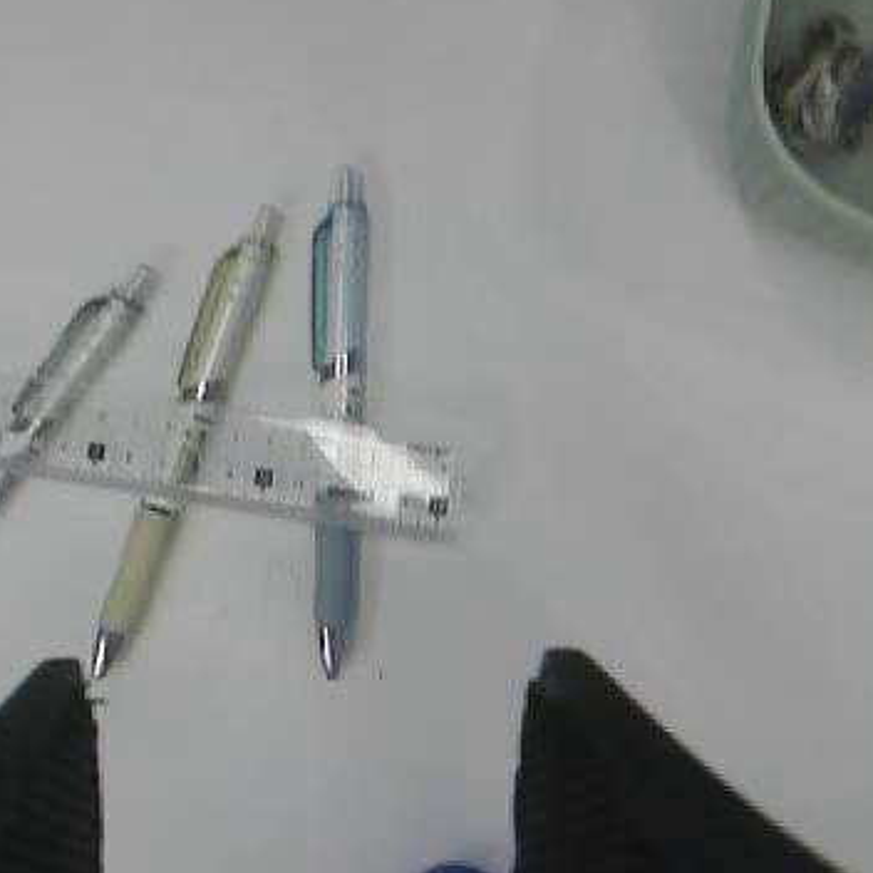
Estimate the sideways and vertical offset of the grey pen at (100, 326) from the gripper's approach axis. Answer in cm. Move 5.5 centimetres to the left and 4.6 centimetres down.
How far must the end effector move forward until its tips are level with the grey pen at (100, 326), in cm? That'd be 24.2 centimetres.
